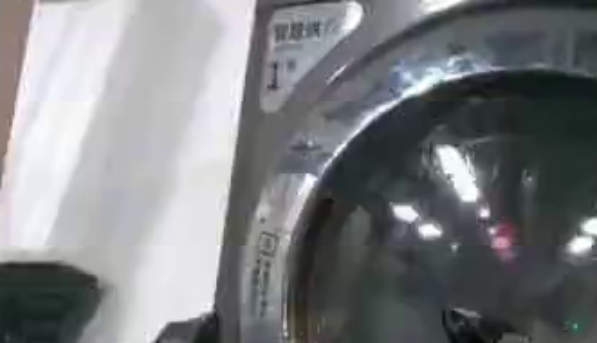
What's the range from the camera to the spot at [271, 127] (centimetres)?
71.0 centimetres.
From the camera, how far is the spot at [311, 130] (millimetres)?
649 millimetres.
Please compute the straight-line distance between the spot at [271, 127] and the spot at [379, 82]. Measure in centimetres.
15.0 centimetres.
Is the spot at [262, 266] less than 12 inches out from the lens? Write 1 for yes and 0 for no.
0
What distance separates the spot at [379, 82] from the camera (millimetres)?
625 millimetres.
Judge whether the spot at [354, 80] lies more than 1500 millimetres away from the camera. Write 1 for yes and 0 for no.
0
